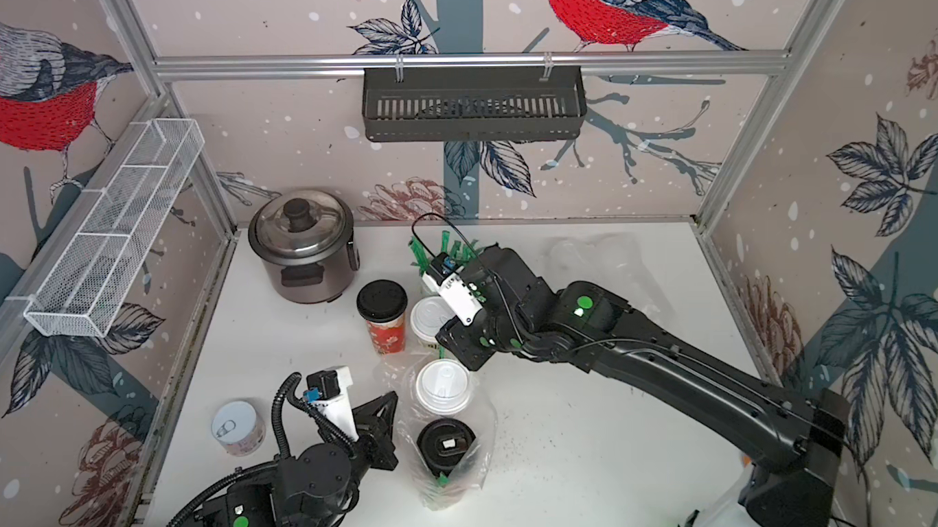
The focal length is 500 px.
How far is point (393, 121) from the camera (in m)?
0.94
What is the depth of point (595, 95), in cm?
103.0
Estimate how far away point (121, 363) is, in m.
0.89
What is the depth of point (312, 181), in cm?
119.7
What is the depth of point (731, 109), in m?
1.05
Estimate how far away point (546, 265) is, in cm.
114.4
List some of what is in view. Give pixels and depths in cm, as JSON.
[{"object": "black hanging wire basket", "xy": [483, 103], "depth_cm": 108.1}, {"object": "white can left side", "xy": [236, 425], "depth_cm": 85.6}, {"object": "silver rice cooker", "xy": [305, 247], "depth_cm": 93.6}]
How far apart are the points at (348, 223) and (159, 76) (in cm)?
44.6
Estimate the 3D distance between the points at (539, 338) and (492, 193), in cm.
76.4
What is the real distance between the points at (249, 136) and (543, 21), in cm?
65.7
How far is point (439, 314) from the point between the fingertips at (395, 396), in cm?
18.5
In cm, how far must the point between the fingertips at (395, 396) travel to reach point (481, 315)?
19.2
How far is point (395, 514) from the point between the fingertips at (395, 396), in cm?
24.9
